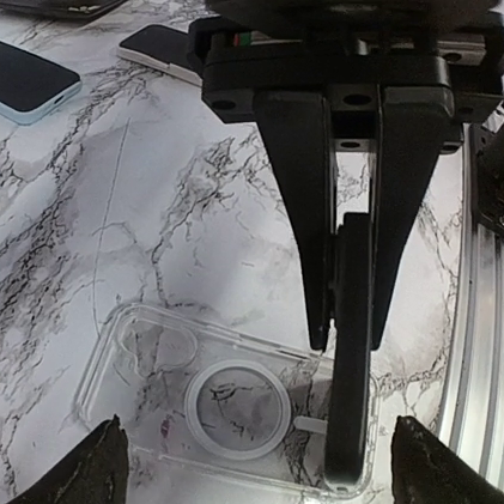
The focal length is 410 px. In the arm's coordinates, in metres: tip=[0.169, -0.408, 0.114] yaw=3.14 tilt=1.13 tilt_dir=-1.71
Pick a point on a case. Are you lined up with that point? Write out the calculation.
Case: at (219, 401)
Going straight down, the gripper lands at: (202, 474)
Offset right in the image ≈ 0.008 m
Offset up in the image ≈ 0.039 m
Image right, in the arm's axes = (cos(yaw), sin(yaw)) = (cos(3.14), sin(3.14)) = (-1.000, 0.002)
Image up, in the arm's axes = (-sin(yaw), cos(yaw)) = (-0.002, -1.000)
Move = offset right × image right + offset up × image up = 0.008 × (-1.000, 0.002) + 0.039 × (-0.002, -1.000) = (-0.008, -0.039) m
New position = tip + move = (0.169, -0.408) + (-0.008, -0.039) = (0.161, -0.447) m
Length of the move = √((-0.008)² + (-0.039)²) = 0.040 m
Lined up (within 0.02 m)? 0.040 ≥ 0.02, so no
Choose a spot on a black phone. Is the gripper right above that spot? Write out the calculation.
Black phone: at (156, 46)
Going straight down, the gripper lands at: (202, 474)
Offset right in the image ≈ -0.078 m
Offset up in the image ≈ 0.361 m
Image right, in the arm's axes = (cos(yaw), sin(yaw)) = (cos(3.14), sin(3.14)) = (-1.000, 0.002)
Image up, in the arm's axes = (-sin(yaw), cos(yaw)) = (-0.002, -1.000)
Move = offset right × image right + offset up × image up = -0.078 × (-1.000, 0.002) + 0.361 × (-0.002, -1.000) = (0.077, -0.361) m
New position = tip + move = (0.169, -0.408) + (0.077, -0.361) = (0.246, -0.769) m
Length of the move = √(0.077² + (-0.361)²) = 0.369 m
Lined up (within 0.02 m)? 0.369 ≥ 0.02, so no
